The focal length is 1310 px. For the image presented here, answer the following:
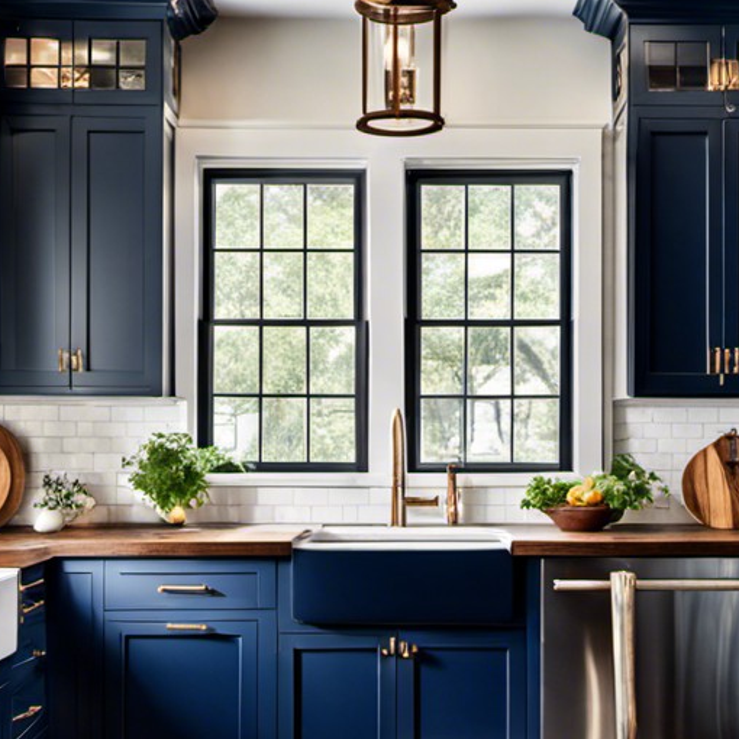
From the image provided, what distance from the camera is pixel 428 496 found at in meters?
4.92

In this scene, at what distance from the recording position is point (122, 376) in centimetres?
467

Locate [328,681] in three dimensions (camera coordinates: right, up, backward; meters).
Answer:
(-0.14, -1.02, -4.21)

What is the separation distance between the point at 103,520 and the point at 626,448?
1.97m

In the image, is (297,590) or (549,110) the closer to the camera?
(297,590)

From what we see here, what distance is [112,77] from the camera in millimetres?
4769

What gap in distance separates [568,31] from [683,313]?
3.97 ft

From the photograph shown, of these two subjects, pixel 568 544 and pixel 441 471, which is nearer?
pixel 568 544

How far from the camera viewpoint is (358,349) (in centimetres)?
508

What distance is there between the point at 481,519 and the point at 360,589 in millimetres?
851

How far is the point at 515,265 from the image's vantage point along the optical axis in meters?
5.08

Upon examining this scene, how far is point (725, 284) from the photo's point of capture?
4.58 m

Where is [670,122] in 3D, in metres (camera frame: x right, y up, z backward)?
(1.05, 0.86, -4.64)

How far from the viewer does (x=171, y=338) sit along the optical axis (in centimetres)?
488

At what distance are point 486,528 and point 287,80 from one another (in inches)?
72.4

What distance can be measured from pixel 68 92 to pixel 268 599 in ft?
6.27

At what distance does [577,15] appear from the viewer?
4979 mm

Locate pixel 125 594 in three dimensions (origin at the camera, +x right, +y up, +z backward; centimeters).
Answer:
(-79, -73, -425)

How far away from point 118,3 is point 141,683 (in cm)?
233

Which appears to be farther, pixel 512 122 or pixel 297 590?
pixel 512 122

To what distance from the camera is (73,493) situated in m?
4.87
